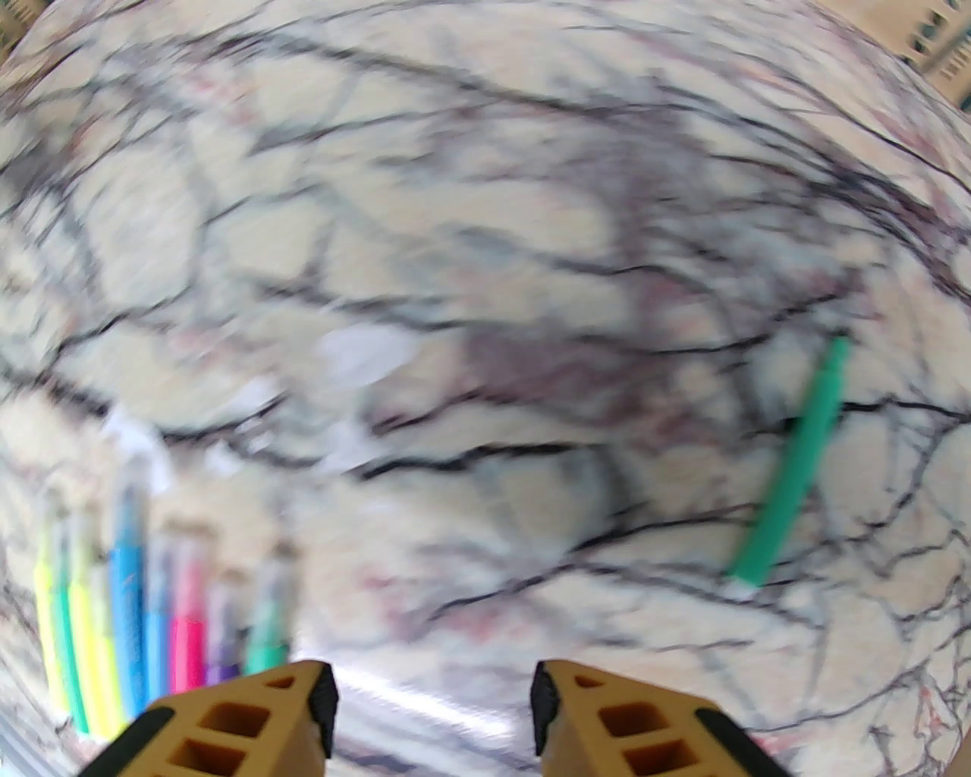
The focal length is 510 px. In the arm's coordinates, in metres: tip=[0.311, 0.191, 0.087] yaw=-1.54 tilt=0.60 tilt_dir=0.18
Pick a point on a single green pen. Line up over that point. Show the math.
Single green pen: pixel (796, 463)
Going straight down, the gripper lands at: (469, 556)
Error right in the picture ≈ 0.130 m
Error up in the picture ≈ 0.028 m
Picture right, in the arm's axes = (cos(yaw), sin(yaw)) = (cos(-1.54), sin(-1.54)) = (0.031, -1.000)
Picture up, in the arm's axes = (-sin(yaw), cos(yaw)) = (1.000, 0.031)
Move = error right × picture right + error up × picture up = 0.130 × (0.031, -1.000) + 0.028 × (1.000, 0.031) = (0.032, -0.129) m
New position = tip + move = (0.311, 0.191) + (0.032, -0.129) = (0.343, 0.062) m
Length of the move = √(0.032² + (-0.129)²) = 0.133 m
Lined up already (within 0.02 m)? 0.133 ≥ 0.02, so no
